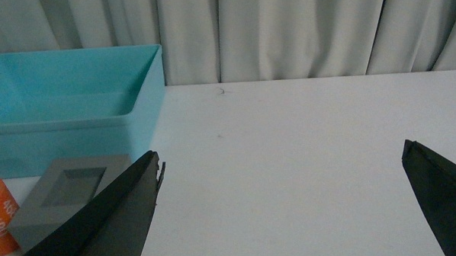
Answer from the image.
Input: In gripper-forward terms, how far away is the square-recess cube at (65,191) from the tips? No need to be exact.
Output: 0.16 meters.
Input: Does reaching the square-recess cube at (65,191) mean moving the hand left or right?
Output: Left.
